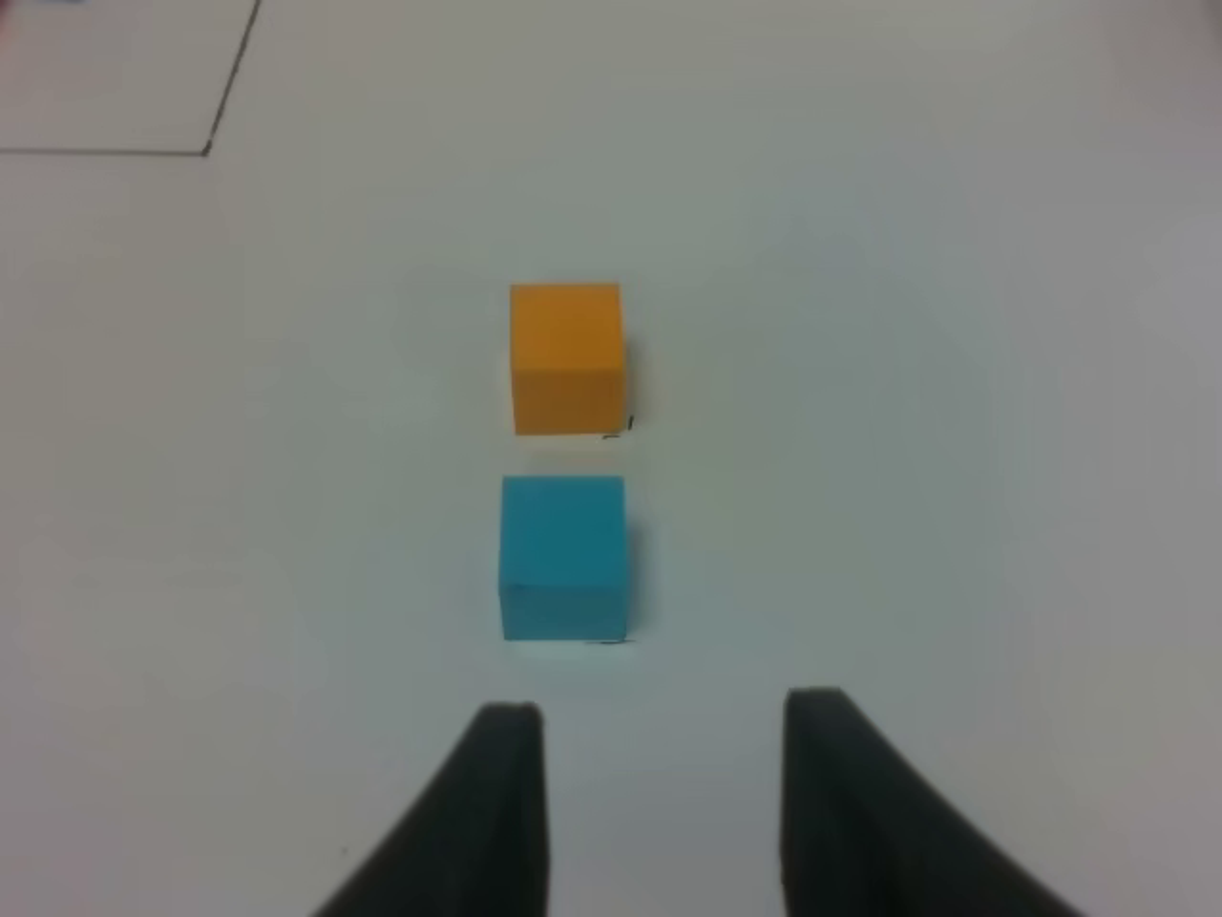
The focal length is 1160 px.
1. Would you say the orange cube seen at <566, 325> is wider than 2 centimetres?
yes
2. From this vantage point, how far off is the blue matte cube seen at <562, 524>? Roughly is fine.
37 centimetres
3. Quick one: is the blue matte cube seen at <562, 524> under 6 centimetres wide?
yes
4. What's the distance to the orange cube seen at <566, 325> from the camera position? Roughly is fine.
42 centimetres
